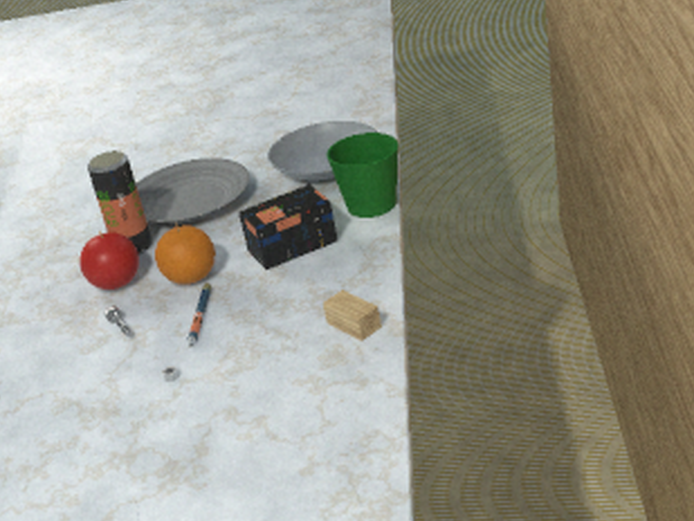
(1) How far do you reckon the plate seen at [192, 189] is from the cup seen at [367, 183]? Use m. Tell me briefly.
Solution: It comes to 0.30 meters.
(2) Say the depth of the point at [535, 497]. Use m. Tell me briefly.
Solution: The depth is 1.92 meters.
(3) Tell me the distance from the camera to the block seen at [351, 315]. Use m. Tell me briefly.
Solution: The block seen at [351, 315] sits about 1.13 meters away.
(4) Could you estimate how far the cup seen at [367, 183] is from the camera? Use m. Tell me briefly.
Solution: It's roughly 1.32 meters from the lens.
